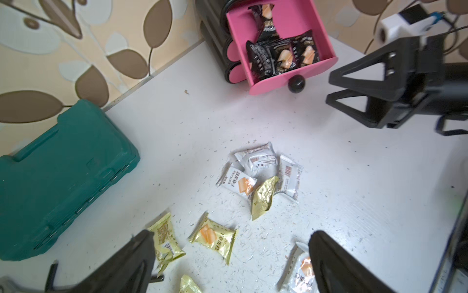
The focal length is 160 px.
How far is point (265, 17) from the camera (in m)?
0.292
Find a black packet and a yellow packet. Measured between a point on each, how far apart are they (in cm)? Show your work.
Black packet: pixel (304, 46), depth ≈ 31.0 cm
Yellow packet: pixel (213, 235), depth ≈ 28.5 cm
Difference across the image ≈ 36.5 cm
Depth difference = 31.0 − 28.5 = 2.5 cm
Total distance = √(difference across the image² + depth difference²) = √(36.5² + 2.5²) = 36.6 cm
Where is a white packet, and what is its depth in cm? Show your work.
Pixel: (290, 168)
Edges: (286, 195), (291, 159)
Size in pixels = √((291 − 286)² + (195 − 159)²) = 36 px
Physical size ≈ 7.0 cm
Distance from the camera = focal length × physical size ÷ size in pixels = 160 × 7.0 ÷ 36 = 31.1 cm
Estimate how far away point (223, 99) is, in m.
0.423
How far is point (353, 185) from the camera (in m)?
0.332
